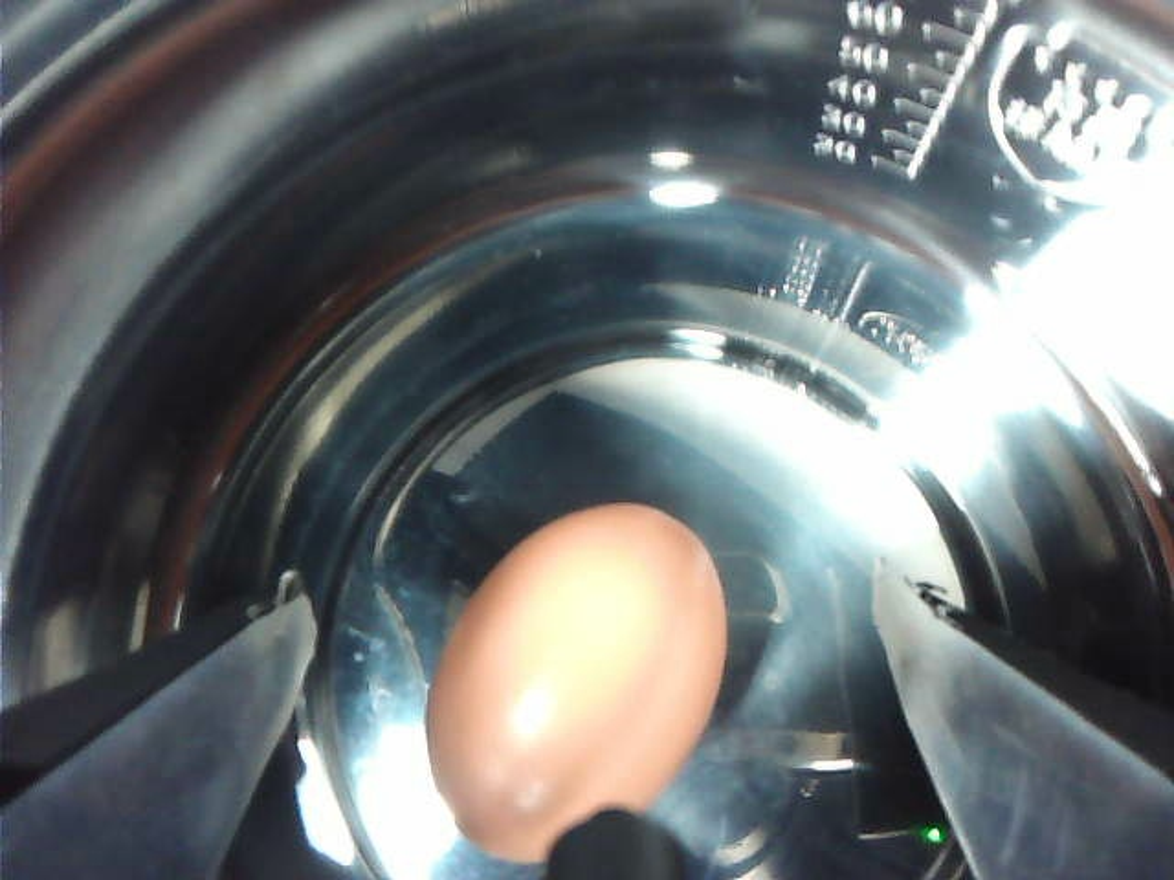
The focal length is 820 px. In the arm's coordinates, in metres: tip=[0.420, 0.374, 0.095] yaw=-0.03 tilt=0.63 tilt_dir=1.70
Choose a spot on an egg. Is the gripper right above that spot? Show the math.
Egg: at (578, 681)
Where the gripper would land: (600, 597)
Gap right in the picture ≈ -0.002 m
Gap up in the picture ≈ -0.012 m
Picture right, in the arm's axes = (cos(yaw), sin(yaw)) = (cos(-0.03), sin(-0.03)) = (1.000, -0.030)
Picture up, in the arm's axes = (-sin(yaw), cos(yaw)) = (0.030, 1.000)
Move = gap right × picture right + gap up × picture up = -0.002 × (1.000, -0.030) + (-0.012) × (0.030, 1.000) = (-0.002, -0.012) m
Target = tip + move = (0.420, 0.374) + (-0.002, -0.012) = (0.418, 0.362) m
Length of the move = √((-0.002)² + (-0.012)²) = 0.012 m
Lined up (within 0.02 m)? 0.012 < 0.02, so yes
